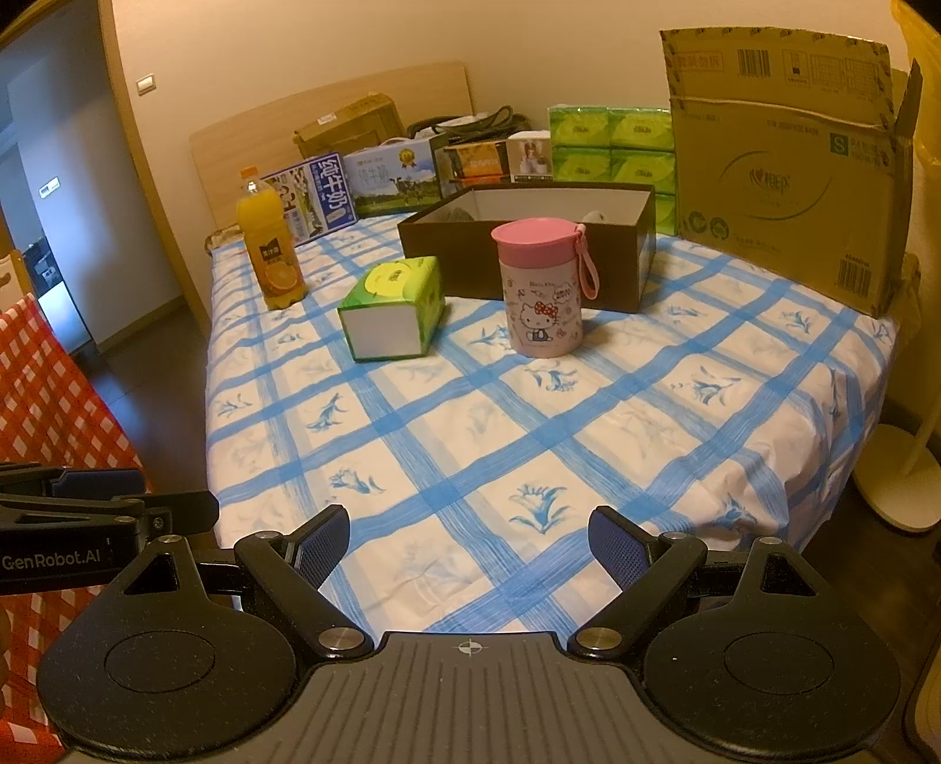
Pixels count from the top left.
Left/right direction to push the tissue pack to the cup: right.
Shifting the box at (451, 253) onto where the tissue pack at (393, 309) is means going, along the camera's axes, 6.1 cm left, 10.4 cm down and 10.3 cm back.
